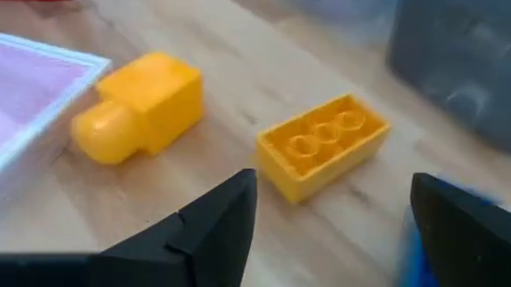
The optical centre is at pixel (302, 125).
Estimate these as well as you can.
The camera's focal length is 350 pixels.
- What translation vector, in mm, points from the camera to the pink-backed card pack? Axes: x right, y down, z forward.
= -130, -11, 158
